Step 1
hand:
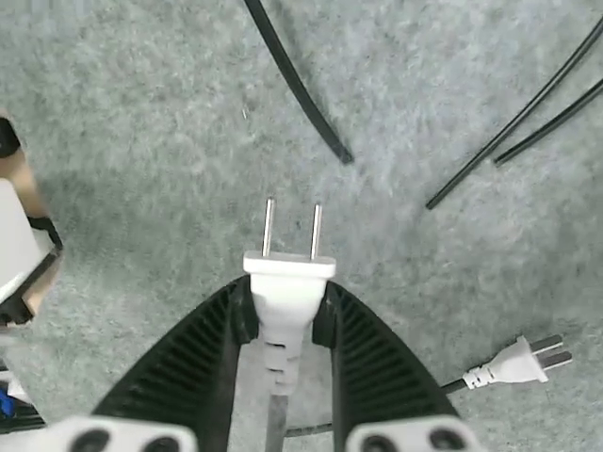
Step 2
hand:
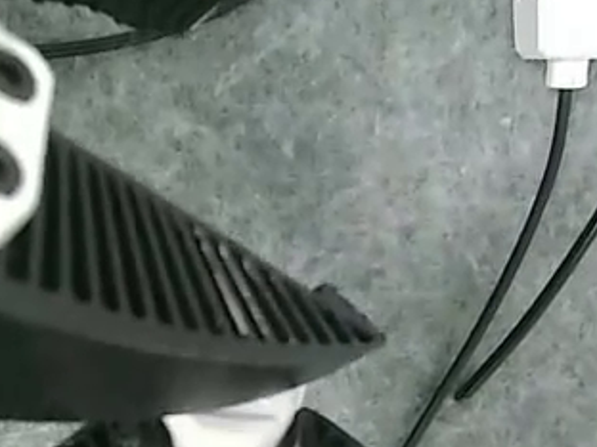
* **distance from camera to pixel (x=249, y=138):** 22.7 cm
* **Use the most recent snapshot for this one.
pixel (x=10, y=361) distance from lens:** 6.4 cm
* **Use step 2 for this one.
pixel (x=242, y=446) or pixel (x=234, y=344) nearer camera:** Pixel (x=234, y=344)
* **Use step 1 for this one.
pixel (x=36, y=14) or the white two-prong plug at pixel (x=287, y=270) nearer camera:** The white two-prong plug at pixel (x=287, y=270)
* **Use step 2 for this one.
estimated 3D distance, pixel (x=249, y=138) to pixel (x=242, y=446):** 12.1 cm
